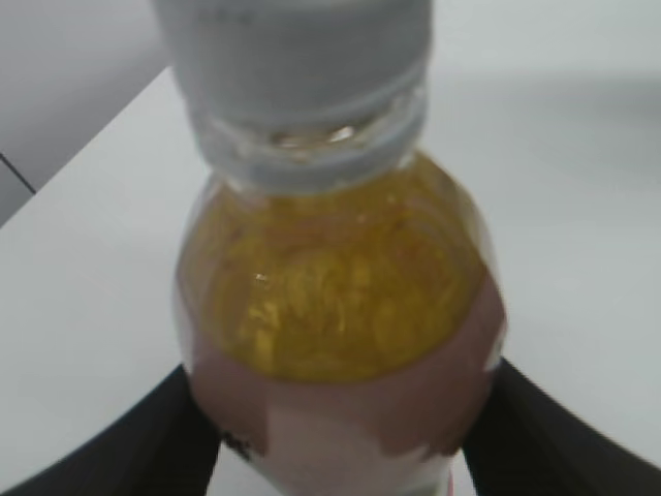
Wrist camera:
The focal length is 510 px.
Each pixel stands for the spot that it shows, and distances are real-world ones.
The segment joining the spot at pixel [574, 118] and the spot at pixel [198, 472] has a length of 38 cm.
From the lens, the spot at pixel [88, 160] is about 53 cm away.
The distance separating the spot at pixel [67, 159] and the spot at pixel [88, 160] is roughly 8 cm.
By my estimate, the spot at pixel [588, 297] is 28 cm from the camera.
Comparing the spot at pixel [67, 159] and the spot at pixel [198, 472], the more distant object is the spot at pixel [67, 159].
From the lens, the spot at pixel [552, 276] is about 30 cm away.
